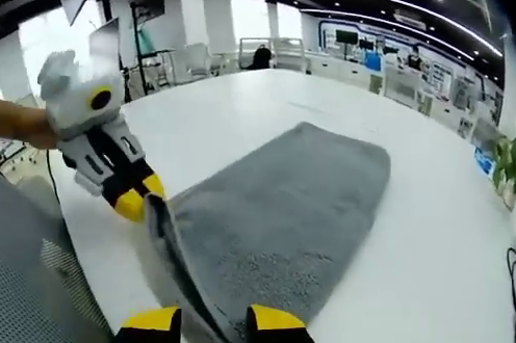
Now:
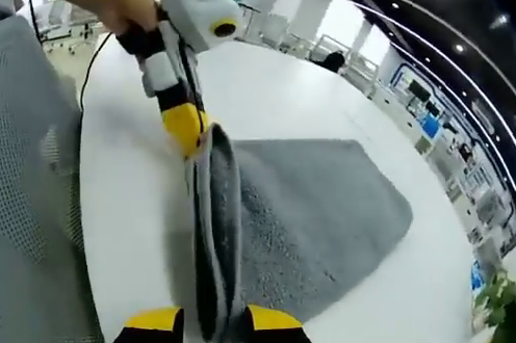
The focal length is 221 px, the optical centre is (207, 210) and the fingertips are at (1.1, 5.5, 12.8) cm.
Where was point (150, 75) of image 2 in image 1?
[88, 180]
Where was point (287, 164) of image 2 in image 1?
[246, 181]
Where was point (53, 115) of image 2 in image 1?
[40, 230]
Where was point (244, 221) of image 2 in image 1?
[224, 254]
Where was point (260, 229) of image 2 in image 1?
[242, 252]
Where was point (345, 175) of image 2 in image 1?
[306, 158]
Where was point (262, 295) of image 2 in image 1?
[268, 302]
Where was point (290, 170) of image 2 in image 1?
[251, 185]
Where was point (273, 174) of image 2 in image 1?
[236, 198]
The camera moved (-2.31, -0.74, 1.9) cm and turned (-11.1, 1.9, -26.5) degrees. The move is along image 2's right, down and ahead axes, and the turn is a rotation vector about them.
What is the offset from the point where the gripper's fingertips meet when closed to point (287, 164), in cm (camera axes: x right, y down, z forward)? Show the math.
Same point in image 1: (246, 181)
Lens distortion: too large to triangulate
Estimated depth ≈ 23.3 cm
Right of the camera ≈ 9.0 cm
Down from the camera ≈ -5.2 cm
From the fingertips = (right, down, depth) − fingertips = (9.0, -5.2, 23.3) − (1.1, 5.5, 12.8) = (7.9, -10.7, 10.5) cm
If I closed now, would that point be between the fingertips? no
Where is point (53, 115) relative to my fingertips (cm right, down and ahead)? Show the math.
Same point in image 1: (40, 230)
Lens distortion: too large to triangulate
Estimated depth ≈ 16.8 cm
Right of the camera ≈ -15.6 cm
Down from the camera ≈ -9.6 cm
From the fingertips = (right, down, depth) − fingertips = (-15.6, -9.6, 16.8) − (1.1, 5.5, 12.8) = (-16.7, -15.1, 4.0) cm
If I closed now, would that point be between the fingertips? no
